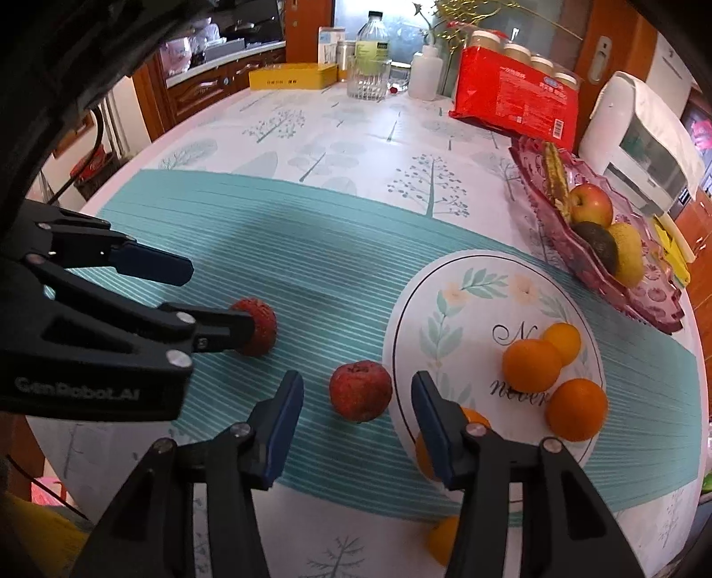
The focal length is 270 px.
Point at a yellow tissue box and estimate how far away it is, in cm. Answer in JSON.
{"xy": [300, 75], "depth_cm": 40.2}
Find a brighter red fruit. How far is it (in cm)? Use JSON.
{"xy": [359, 388], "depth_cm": 12.3}
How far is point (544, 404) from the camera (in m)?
0.149
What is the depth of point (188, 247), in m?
0.195
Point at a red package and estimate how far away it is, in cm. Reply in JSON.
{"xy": [532, 103], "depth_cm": 31.4}
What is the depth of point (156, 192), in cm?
23.6
